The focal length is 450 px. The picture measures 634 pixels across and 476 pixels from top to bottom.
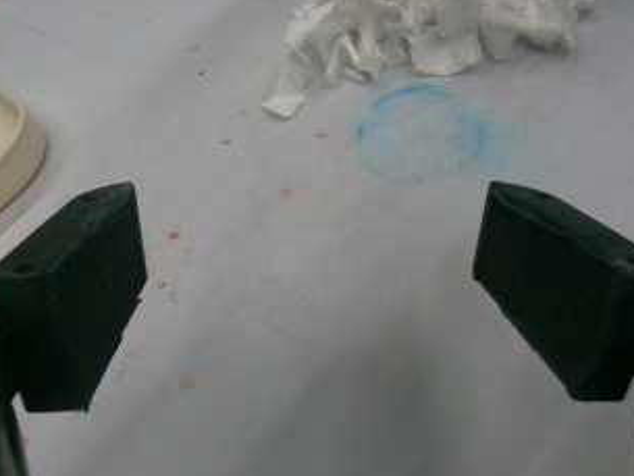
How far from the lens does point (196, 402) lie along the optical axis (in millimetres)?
133

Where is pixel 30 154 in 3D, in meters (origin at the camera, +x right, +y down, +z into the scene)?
(-0.136, -0.039, 0.204)

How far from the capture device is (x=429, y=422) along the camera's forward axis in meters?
0.117

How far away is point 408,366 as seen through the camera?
0.413 ft

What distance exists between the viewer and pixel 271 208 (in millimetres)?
166

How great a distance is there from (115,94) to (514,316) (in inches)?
8.70

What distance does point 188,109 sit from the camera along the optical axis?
20.9cm

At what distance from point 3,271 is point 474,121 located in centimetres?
15.2

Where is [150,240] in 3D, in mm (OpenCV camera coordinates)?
(-65, 1, 171)

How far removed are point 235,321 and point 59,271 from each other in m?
0.080

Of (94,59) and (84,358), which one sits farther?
(94,59)

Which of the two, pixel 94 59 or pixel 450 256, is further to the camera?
pixel 94 59

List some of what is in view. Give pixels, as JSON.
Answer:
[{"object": "blue chalky ring", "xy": [420, 136]}]

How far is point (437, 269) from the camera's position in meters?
0.139

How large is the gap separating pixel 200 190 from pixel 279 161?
3.4 cm

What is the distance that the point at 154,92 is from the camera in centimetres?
22.3

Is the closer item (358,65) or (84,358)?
(84,358)

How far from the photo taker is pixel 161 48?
9.62 inches
